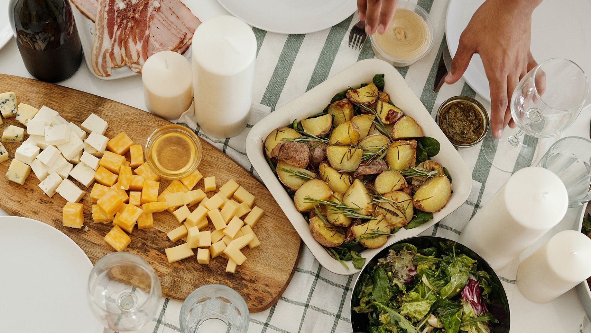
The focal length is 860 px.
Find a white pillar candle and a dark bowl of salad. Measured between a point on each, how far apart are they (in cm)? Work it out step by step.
White pillar candle: pixel (222, 75), depth ≈ 103.9 cm
Dark bowl of salad: pixel (430, 315), depth ≈ 107.8 cm
Offset in the image plane ≈ 39.0 cm
Depth offset = 107.8 − 103.9 = 3.9 cm
Total distance = √(offset in the image plane² + depth offset²) = √(39.0² + 3.9²) = 39.2 cm
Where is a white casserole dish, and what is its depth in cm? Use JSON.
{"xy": [320, 104], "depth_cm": 115.8}
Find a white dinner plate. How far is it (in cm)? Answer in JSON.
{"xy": [550, 23], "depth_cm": 126.0}
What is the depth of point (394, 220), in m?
1.104
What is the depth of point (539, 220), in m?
1.027
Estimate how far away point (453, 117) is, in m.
1.212
